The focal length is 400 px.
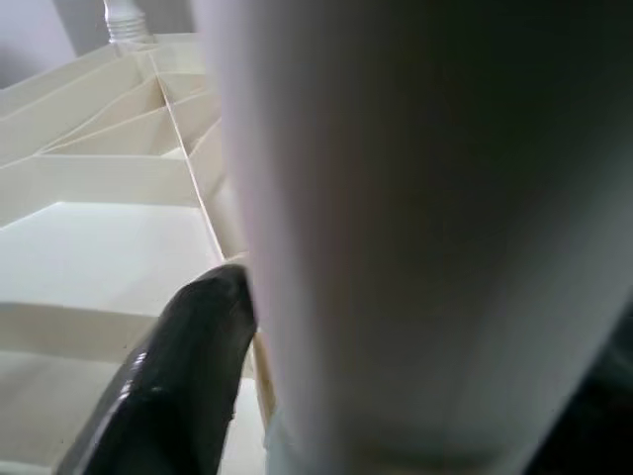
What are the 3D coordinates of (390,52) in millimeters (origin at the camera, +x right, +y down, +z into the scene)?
(8, -20, 44)

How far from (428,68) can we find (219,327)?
51mm

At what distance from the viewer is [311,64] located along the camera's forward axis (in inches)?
1.97

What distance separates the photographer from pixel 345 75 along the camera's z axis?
47 mm

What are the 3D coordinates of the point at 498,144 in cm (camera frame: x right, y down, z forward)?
(2.1, -1.0, 4.6)

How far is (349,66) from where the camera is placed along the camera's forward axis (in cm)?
4.6

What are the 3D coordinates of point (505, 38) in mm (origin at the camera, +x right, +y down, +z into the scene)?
(19, -20, 41)

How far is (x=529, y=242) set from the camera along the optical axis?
0.172ft

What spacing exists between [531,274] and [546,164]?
17mm

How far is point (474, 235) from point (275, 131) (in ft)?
0.108

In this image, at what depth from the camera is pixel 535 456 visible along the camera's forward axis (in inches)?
2.38

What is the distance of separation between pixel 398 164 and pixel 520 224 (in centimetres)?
1.7

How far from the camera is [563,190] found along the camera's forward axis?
0.159 feet

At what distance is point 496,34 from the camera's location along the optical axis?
41 mm

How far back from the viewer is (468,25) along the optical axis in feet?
0.134

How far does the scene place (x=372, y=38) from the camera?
0.044m

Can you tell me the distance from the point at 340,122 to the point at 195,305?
1.57 inches

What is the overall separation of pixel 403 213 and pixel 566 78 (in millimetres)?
23
